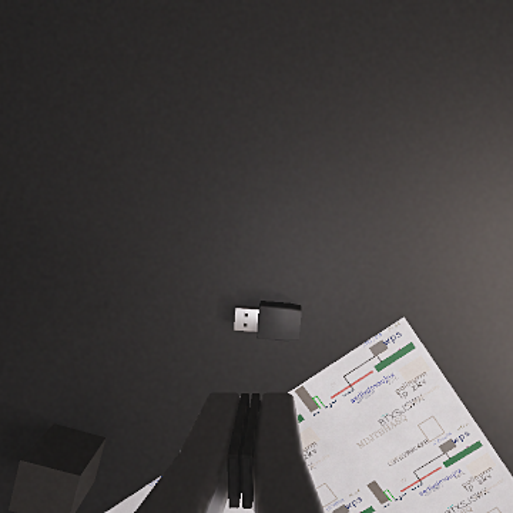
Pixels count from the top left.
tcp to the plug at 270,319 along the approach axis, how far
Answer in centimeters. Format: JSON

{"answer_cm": 8.9}

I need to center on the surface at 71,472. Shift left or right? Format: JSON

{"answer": "left"}

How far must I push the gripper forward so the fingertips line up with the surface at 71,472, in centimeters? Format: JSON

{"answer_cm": 6.8}

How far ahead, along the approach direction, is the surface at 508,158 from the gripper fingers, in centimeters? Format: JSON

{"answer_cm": 10.1}

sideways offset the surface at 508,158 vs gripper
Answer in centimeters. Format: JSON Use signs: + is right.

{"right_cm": 11.8}

